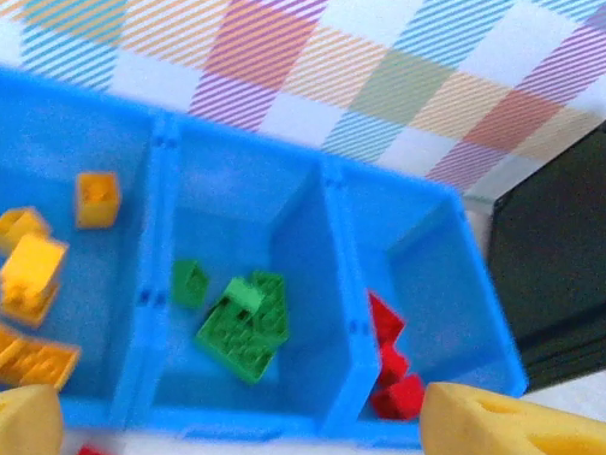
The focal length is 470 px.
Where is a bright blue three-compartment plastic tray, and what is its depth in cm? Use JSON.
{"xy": [227, 199], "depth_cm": 47.1}
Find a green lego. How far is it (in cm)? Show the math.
Location: (190, 281)
Edge pixels: (190, 260), (190, 307)
Span in pixels = 307 - 260 = 47 px
Physical span ≈ 4.1 cm
Distance = focal length * physical span / span in pixels = 470 * 4.1 / 47 = 41.0 cm
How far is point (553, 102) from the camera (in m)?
0.573
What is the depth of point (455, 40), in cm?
48.6
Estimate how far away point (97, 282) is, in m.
0.406
